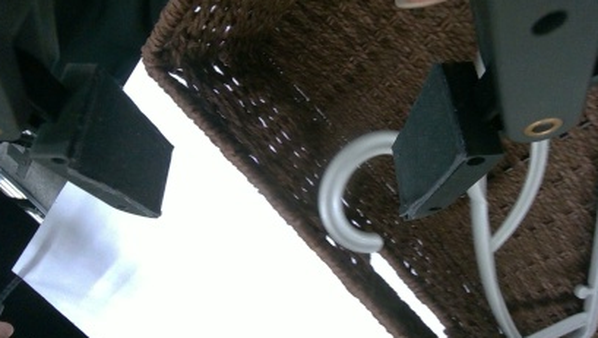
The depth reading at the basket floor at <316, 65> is 23.5 cm.
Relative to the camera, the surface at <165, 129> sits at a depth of 30.6 cm.
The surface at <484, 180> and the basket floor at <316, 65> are 14.7 cm apart.
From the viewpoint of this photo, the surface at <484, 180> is 22.6 cm away.
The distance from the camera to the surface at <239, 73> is 19.2 cm.
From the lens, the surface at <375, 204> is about 22.6 cm away.
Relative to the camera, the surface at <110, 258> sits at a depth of 42.2 cm.
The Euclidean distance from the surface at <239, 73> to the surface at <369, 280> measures 13.9 cm.
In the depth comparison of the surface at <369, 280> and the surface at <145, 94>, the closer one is the surface at <369, 280>.
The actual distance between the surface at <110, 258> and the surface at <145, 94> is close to 25.1 cm.
